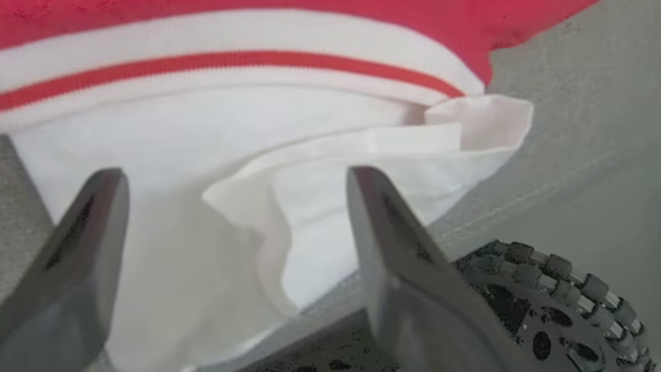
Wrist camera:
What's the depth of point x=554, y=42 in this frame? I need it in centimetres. Around 24.6 cm.
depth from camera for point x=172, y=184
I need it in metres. Roughly 0.128 m.
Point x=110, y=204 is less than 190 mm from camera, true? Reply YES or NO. YES.
